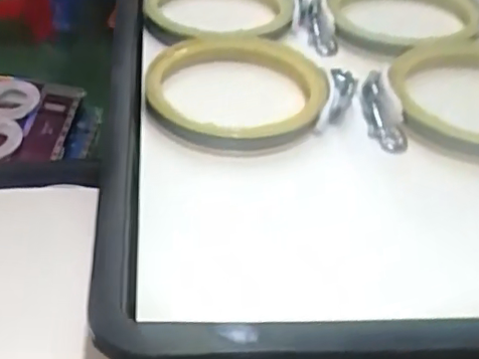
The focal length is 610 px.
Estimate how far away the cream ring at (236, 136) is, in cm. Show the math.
Opposite edges: (144, 93), (328, 93)
Real size ~ 12.9 cm
Apparent size = 328 - 144 = 184 px
Depth = focal length * real size / apparent size = 610 * 12.9 / 184 = 42.8 cm
